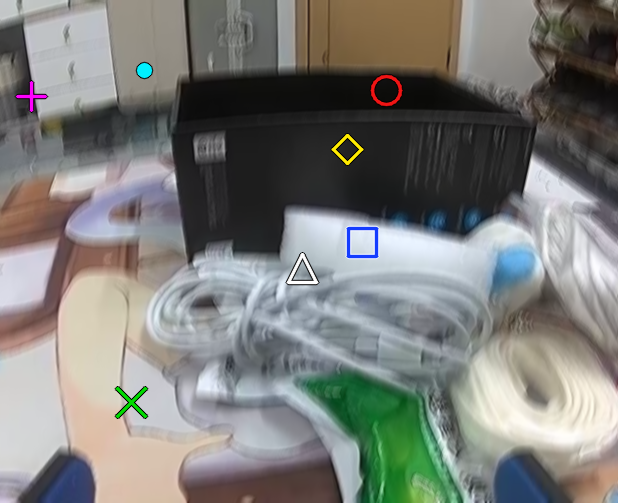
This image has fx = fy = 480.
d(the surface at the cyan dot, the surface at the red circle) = 171.5 cm
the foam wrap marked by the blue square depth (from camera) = 17.7 cm
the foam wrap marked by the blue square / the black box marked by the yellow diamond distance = 5.1 cm
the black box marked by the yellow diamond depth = 20.7 cm
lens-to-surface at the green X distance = 15.8 cm
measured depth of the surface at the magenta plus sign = 171.0 cm
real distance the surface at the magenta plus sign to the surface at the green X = 204.0 cm
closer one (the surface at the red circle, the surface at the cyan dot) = the surface at the red circle
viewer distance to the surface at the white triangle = 19.0 cm
